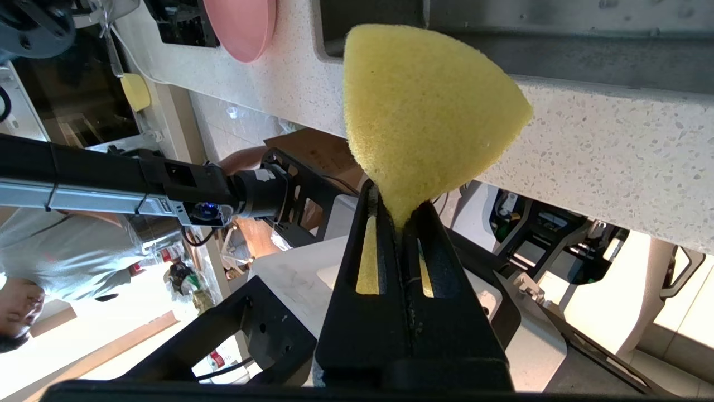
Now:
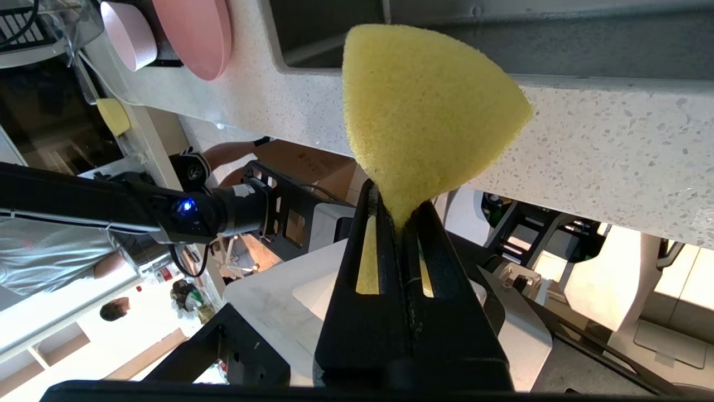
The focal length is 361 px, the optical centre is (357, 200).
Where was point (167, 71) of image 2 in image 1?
[200, 50]
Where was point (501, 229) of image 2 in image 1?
[509, 244]
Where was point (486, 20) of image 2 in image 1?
[527, 31]
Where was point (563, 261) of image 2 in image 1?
[565, 283]
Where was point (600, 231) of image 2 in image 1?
[606, 256]
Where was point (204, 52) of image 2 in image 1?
[244, 34]
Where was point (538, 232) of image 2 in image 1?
[544, 250]
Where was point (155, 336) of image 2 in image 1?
[142, 319]
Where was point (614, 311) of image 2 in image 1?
[612, 337]
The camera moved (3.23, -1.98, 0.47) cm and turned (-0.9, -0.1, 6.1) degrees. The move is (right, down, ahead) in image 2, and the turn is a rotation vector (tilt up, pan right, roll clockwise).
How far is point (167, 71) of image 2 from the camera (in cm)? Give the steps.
Same point in image 1: (200, 50)
Lens distortion: small
Without the rotation = (200, 50) rotated by (0.9, 0.1, -6.1) degrees = (184, 61)
Parallax in x = 184 - 167 = 17 px
Pixels from centre = 184 - 357 = -173 px
Depth = (focal length · move right - pixels from centre · move ahead) / parallax = (361 · 3.23 - (-173) · 0.47) / 17 = (1166.03 - (-81.31)) / 17 = 1247.34 / 17 = 73.4 cm
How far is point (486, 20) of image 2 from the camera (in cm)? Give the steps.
Same point in image 1: (527, 31)
Lens distortion: small
Without the rotation = (527, 31) rotated by (0.9, 0.1, -6.1) degrees = (510, 7)
Parallax in x = 510 - 486 = 24 px
Pixels from centre = 510 - 357 = 153 px
Depth = (focal length · move right - pixels from centre · move ahead) / parallax = (361 · 3.23 - 153 · 0.47) / 24 = (1166.03 - 71.91) / 24 = 1094.12 / 24 = 45.6 cm
